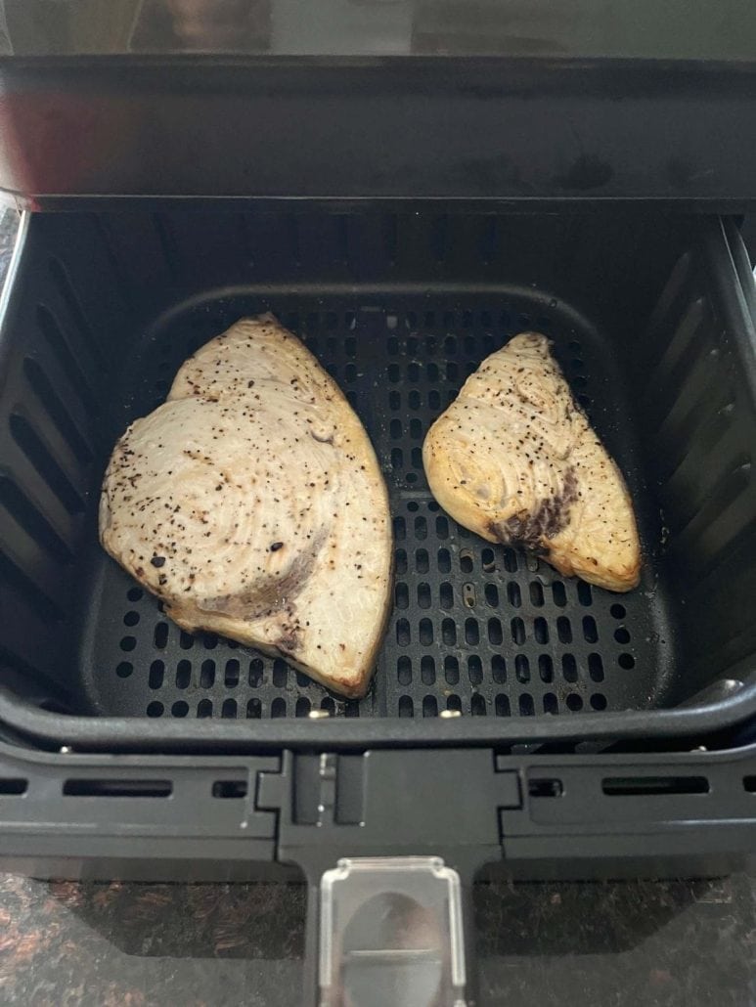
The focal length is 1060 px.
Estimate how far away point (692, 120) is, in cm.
34.8
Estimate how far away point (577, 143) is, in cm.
35.1
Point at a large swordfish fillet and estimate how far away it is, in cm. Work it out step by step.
Position in the image: (257, 505)
Edge pixels: (191, 358), (341, 693)
Size in the image = √((341 − 191)² + (693 − 358)²) = 367 px
True size ≈ 13.8 cm
Distance from the camera = focal length × true size ÷ size in the image = 1060 × 13.8 ÷ 367 = 39.9 cm
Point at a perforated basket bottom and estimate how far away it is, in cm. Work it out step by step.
Position in the image: (439, 563)
Edge pixels: (93, 571), (649, 523)
Size in the image = √((649 − 93)² + (571 − 523)²) = 558 px
True size ≈ 21.4 cm
Distance from the camera = focal length × true size ÷ size in the image = 1060 × 21.4 ÷ 558 = 40.7 cm
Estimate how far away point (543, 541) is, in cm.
40.6
